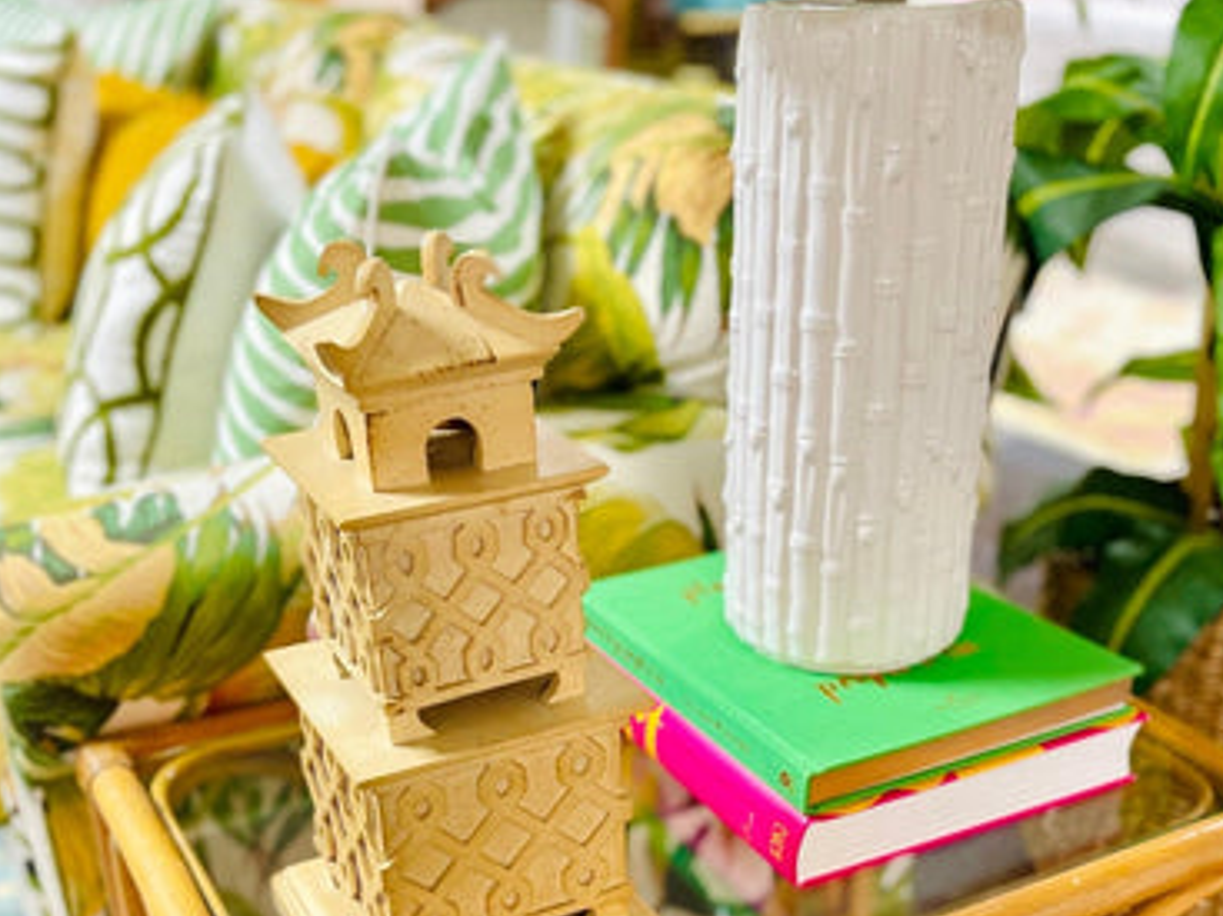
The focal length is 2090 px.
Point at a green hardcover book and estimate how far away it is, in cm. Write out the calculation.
Pixel: (848, 714)
Edges: (594, 641), (1114, 707)
Span in the image = √((1114 − 594)² + (707 − 641)²) = 524 px
True span ≈ 31.0 cm
Distance from the camera = focal length × true span ÷ span in the image = 2090 × 31.0 ÷ 524 = 123.6 cm
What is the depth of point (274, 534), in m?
1.434
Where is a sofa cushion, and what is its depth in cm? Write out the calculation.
Pixel: (391, 221)
Edges: (218, 458), (518, 98)
Span in the image = √((518 − 218)² + (458 − 98)²) = 469 px
True span ≈ 36.1 cm
Distance from the camera = focal length × true span ÷ span in the image = 2090 × 36.1 ÷ 469 = 160.9 cm
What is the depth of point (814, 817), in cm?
118.2
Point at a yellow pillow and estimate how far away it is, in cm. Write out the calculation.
Pixel: (131, 141)
Edges: (84, 251), (158, 88)
Span in the image = √((158 − 84)² + (251 − 88)²) = 179 px
True span ≈ 21.0 cm
Distance from the camera = focal length × true span ÷ span in the image = 2090 × 21.0 ÷ 179 = 245.2 cm
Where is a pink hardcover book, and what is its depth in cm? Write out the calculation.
Pixel: (891, 807)
Edges: (684, 787), (1124, 781)
Span in the image = √((1124 − 684)² + (787 − 781)²) = 440 px
True span ≈ 25.9 cm
Distance from the camera = focal length × true span ÷ span in the image = 2090 × 25.9 ÷ 440 = 123.0 cm
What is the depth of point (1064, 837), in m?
1.281
